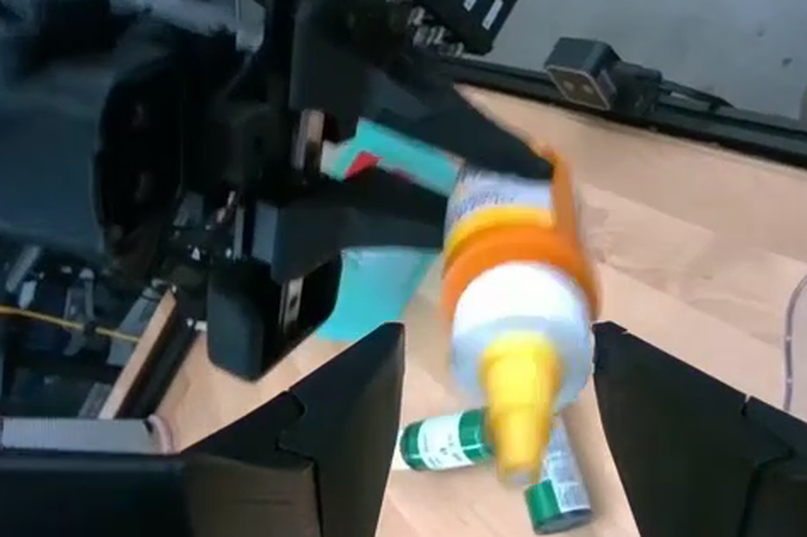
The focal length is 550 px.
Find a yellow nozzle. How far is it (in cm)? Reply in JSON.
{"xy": [521, 363], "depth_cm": 10.4}
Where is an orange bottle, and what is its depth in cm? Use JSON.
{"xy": [521, 290], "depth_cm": 11.4}
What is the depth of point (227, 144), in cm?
16.1
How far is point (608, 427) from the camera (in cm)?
9.7
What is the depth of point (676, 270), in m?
0.34
